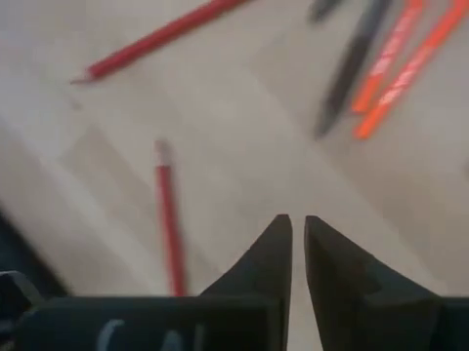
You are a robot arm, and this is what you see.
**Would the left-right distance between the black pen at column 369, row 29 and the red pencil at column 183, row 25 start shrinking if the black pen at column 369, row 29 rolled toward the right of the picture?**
No

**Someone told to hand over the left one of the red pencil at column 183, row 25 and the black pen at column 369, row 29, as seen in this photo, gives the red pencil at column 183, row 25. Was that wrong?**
No

